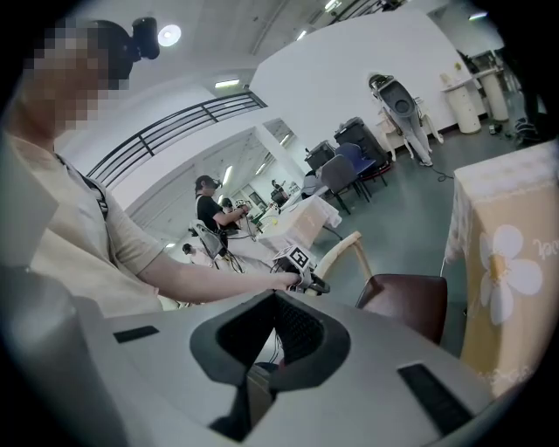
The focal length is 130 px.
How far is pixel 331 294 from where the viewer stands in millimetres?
1030

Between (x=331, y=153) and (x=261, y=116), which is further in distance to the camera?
(x=261, y=116)

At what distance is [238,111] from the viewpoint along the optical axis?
8.631 ft

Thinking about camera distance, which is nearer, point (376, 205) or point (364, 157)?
point (376, 205)

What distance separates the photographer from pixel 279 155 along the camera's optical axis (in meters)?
2.862

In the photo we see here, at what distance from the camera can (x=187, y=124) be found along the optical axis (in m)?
2.012

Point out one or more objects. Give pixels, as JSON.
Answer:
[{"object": "backrest", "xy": [408, 303]}, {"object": "table", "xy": [507, 271]}, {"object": "person", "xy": [210, 210]}]

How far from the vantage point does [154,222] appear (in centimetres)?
274.2

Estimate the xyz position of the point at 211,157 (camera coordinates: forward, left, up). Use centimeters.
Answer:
(282.6, 157.0, 166.7)

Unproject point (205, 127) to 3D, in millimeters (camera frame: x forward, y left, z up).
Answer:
(2047, 1376, 1915)

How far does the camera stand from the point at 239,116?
7.939 ft

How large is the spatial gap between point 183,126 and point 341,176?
307.6 centimetres

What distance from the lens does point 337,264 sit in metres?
1.256

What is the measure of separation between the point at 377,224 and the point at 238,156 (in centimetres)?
439.2

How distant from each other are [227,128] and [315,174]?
202.3cm

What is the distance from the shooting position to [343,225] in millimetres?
1676

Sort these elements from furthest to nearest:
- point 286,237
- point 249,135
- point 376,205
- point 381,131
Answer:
point 249,135, point 381,131, point 376,205, point 286,237

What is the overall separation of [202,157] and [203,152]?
138 mm
